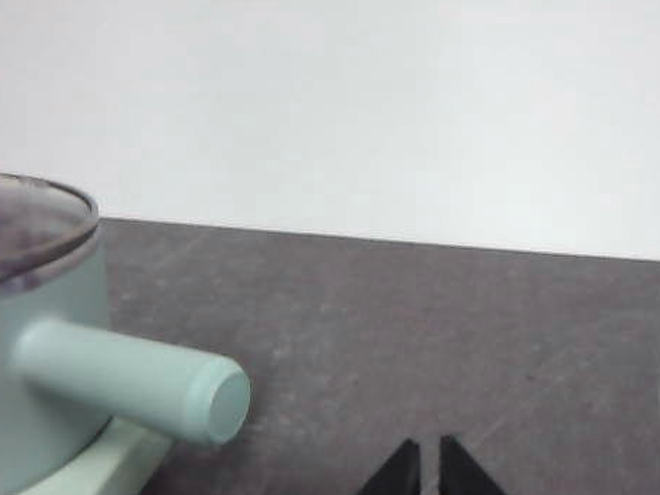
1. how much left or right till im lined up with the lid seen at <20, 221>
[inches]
Left: 7.3 inches.
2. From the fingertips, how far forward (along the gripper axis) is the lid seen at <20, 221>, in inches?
About 7.3 inches.
